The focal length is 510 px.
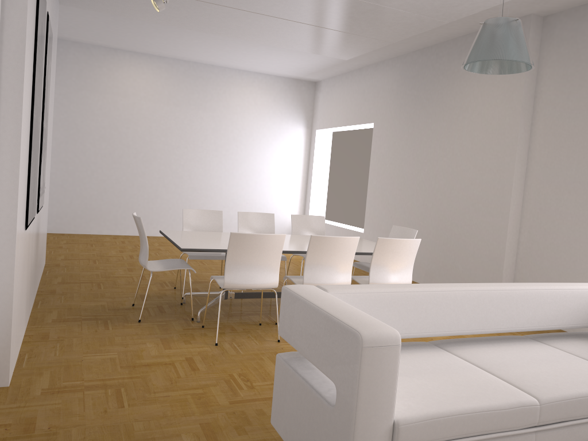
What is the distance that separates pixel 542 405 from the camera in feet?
7.36

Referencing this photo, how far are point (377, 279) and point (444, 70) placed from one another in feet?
12.8

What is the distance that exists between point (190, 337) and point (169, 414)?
1.35 metres

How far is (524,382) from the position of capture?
2405 mm

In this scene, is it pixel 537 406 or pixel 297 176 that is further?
pixel 297 176

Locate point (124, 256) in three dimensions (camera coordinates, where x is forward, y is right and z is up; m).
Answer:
(7.65, -2.54, -0.70)

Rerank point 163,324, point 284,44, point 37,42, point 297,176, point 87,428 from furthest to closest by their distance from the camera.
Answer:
point 297,176 > point 284,44 > point 163,324 > point 37,42 > point 87,428

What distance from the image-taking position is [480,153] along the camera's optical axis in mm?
6495

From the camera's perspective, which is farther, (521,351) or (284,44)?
(284,44)

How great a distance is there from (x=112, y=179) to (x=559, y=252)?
763cm

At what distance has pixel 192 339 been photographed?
4197 millimetres

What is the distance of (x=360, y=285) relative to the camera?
8.92 ft

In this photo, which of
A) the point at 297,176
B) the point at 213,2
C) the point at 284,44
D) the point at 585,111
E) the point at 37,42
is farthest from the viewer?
the point at 297,176

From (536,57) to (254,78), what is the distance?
5983 millimetres

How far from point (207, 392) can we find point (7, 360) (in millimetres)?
1206

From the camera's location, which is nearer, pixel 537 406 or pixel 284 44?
pixel 537 406

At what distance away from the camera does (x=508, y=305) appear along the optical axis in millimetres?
2975

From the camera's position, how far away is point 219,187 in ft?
34.5

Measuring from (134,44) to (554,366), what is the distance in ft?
27.9

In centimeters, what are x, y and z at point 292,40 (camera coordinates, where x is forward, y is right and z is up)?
(722, -2, 240)

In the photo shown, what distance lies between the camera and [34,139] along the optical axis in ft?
12.1

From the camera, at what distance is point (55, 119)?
9.21 m

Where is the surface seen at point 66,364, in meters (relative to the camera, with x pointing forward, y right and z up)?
(3.47, -1.55, -1.05)
